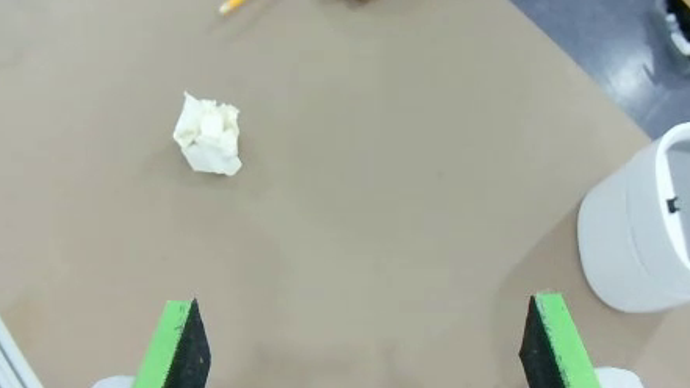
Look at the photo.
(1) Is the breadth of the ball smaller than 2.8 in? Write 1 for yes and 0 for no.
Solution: 1
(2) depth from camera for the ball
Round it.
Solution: Approx. 18 in.
